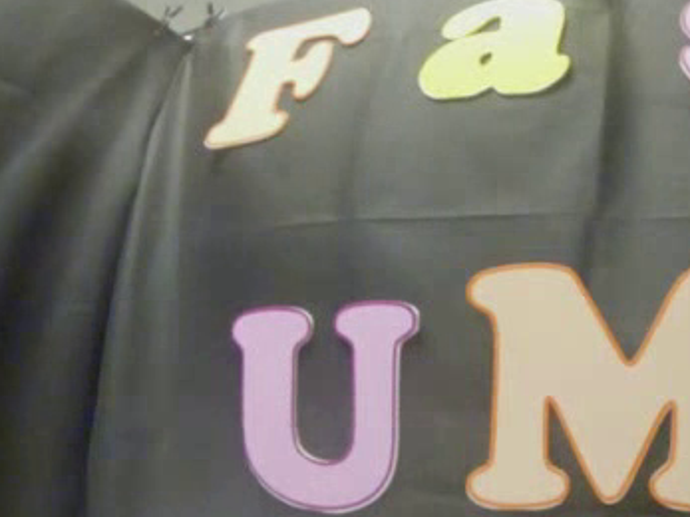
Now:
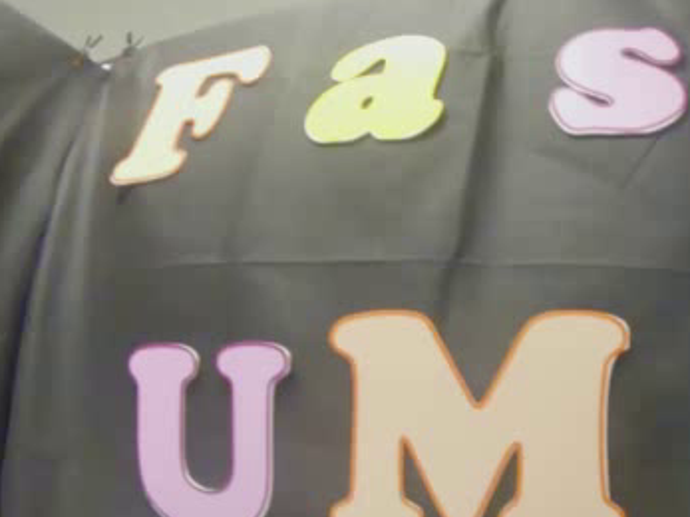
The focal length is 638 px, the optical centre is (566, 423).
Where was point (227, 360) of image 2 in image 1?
[347, 321]
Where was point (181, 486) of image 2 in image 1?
[293, 457]
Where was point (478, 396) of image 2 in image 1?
[629, 353]
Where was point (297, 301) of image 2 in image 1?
[425, 257]
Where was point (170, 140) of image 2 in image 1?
[268, 102]
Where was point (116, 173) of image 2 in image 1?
[210, 138]
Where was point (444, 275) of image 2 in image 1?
[586, 229]
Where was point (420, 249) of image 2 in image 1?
[559, 202]
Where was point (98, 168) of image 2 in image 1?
[188, 134]
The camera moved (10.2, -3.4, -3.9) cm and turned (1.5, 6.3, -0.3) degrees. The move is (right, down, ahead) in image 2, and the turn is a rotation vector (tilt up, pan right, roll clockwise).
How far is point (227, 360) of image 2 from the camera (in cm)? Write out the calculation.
Match in image 1: (347, 321)
Lens distortion: too large to triangulate
Depth by eye: about 78.7 cm
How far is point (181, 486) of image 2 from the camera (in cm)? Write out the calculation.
Match in image 1: (293, 457)
Lens distortion: too large to triangulate
Depth by eye: about 77.9 cm
